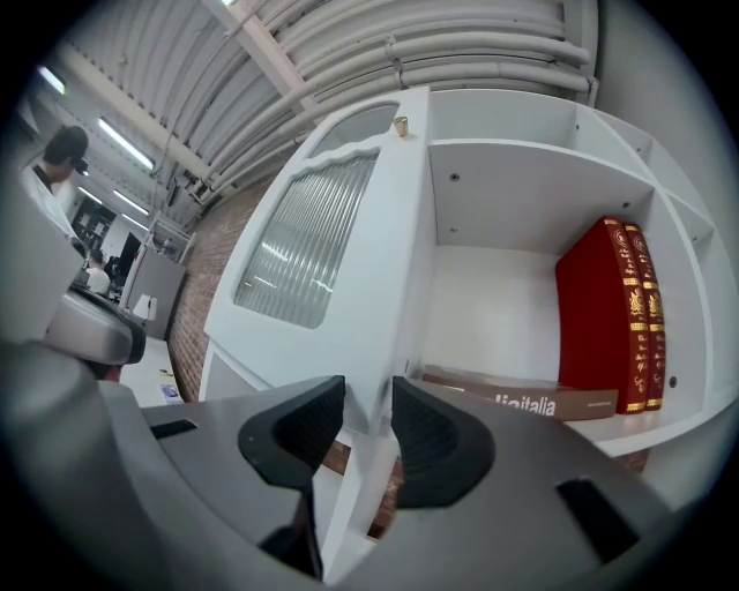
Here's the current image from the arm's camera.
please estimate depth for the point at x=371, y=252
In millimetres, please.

141

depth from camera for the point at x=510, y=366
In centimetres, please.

26.0

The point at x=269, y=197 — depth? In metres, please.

0.267

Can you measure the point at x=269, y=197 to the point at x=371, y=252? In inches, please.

10.3

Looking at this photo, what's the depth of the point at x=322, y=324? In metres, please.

0.133

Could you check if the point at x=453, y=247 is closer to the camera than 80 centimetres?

Yep.

